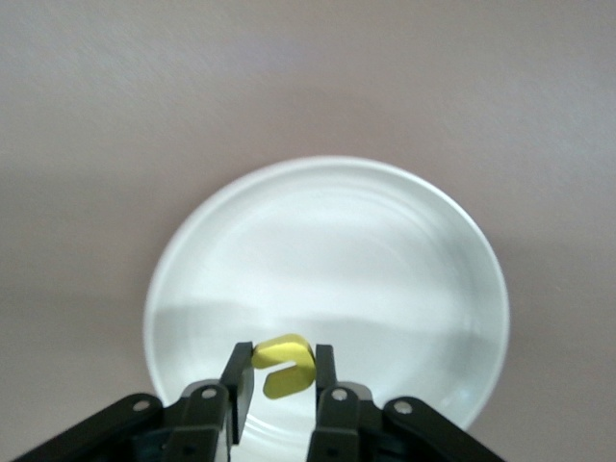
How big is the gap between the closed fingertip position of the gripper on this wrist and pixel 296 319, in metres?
0.056

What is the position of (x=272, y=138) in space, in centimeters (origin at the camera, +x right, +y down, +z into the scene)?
(-2.0, -5.1, 20.2)

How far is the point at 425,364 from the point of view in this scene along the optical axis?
0.747 feet

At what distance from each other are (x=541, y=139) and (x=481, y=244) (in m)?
0.073

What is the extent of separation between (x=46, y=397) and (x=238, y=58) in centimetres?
23.2

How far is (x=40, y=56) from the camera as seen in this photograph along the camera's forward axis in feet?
0.616

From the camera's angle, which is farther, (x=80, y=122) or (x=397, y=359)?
(x=397, y=359)

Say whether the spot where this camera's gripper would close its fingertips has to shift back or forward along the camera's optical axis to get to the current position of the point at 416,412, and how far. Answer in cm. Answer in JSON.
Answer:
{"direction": "back", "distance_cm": 5.8}

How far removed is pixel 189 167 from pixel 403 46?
0.433 feet

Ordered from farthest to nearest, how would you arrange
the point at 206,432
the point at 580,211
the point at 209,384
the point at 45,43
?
1. the point at 580,211
2. the point at 45,43
3. the point at 209,384
4. the point at 206,432

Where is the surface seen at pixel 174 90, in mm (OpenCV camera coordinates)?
(-71, -74, 195)

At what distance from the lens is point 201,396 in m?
0.115

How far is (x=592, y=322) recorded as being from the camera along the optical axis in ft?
0.766

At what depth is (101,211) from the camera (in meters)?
0.205

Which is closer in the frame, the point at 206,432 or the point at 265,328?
the point at 206,432

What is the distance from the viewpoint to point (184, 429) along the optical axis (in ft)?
0.304

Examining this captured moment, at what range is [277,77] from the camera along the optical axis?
0.196 m

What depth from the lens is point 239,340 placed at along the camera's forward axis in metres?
0.219

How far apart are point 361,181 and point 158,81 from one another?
0.118 m

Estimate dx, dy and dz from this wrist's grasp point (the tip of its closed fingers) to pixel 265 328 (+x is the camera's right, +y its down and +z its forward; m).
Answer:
(-0.016, -0.003, 0.055)

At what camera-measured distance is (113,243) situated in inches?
8.25

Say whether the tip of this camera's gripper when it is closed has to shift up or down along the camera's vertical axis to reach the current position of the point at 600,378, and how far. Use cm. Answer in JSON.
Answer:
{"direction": "down", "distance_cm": 3.6}

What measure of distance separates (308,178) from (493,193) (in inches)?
4.29

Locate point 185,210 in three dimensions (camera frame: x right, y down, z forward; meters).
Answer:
(-0.070, -0.012, 0.208)

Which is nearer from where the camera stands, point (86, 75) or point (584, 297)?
point (86, 75)

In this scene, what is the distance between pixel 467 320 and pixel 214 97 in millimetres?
189

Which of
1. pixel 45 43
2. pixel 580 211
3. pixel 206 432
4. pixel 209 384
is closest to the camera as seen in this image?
pixel 206 432
